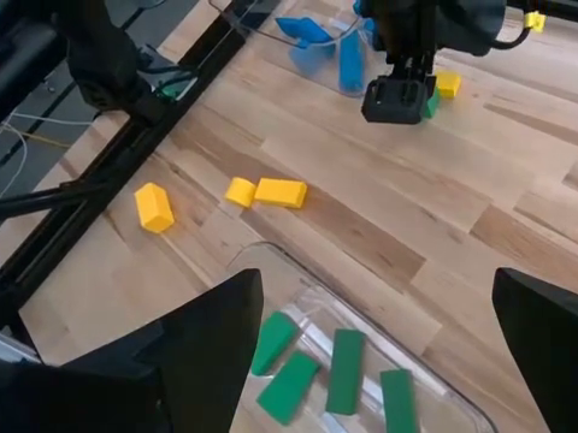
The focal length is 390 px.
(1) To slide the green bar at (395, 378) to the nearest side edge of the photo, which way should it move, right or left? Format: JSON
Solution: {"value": "right"}
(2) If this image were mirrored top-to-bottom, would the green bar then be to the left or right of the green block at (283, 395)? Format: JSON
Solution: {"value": "right"}
